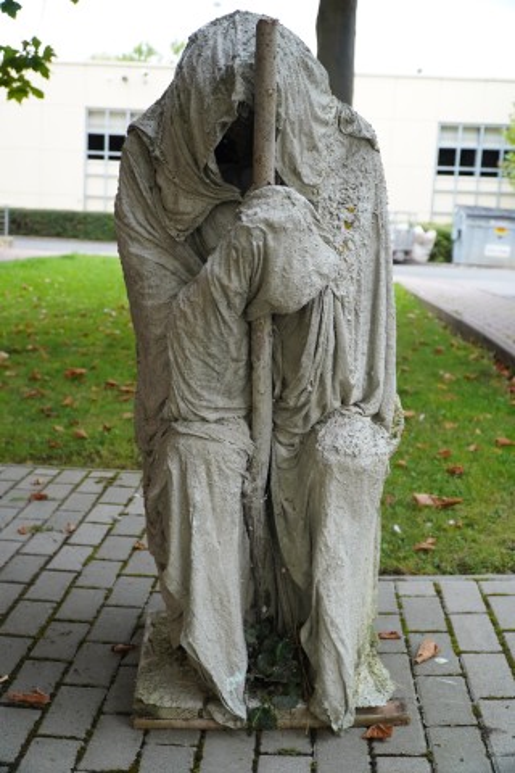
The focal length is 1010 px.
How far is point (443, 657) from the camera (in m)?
3.923
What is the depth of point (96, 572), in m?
4.719
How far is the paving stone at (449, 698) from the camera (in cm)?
362.1
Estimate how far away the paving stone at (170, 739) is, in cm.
333.6
